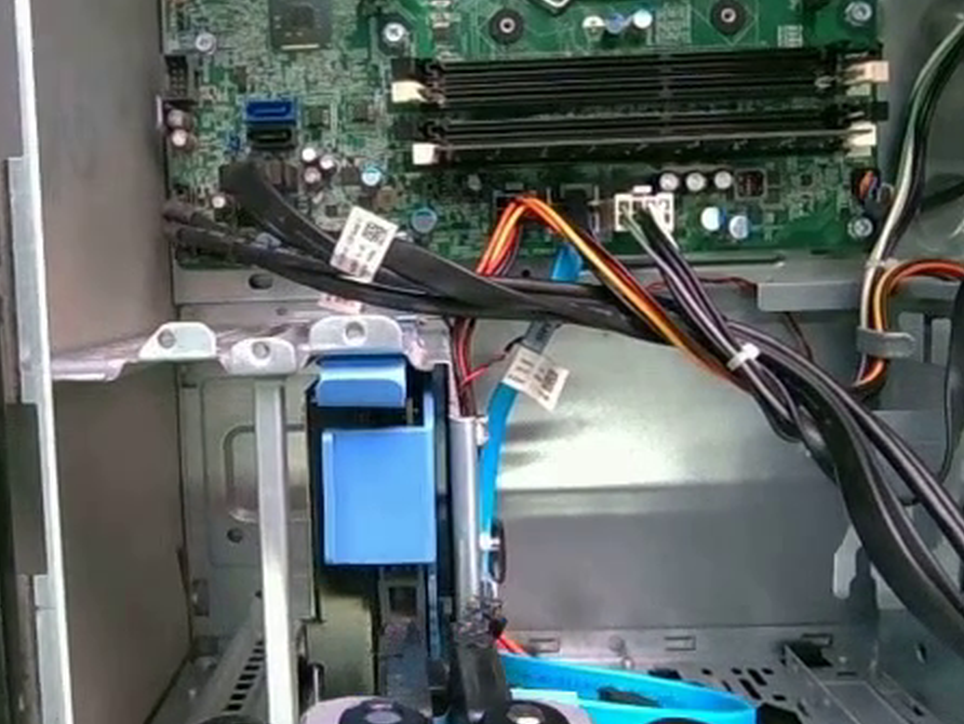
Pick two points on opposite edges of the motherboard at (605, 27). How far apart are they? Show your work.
Real size ≈ 24.3 cm
Endpoints: (165, 27), (876, 27)
Size in the image = 876 − 165 = 711 px
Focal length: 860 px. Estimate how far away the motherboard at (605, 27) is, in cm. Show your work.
Distance = focal length × real size ÷ size in the image = 860 × 24.3 ÷ 711 = 29.4 cm
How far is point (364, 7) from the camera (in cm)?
29.4
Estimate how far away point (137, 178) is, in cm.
26.7
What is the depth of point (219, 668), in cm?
28.8
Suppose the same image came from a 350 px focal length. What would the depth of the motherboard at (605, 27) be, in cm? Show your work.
Distance = focal length × real size ÷ size in the image = 350 × 24.3 ÷ 711 = 12.0 cm
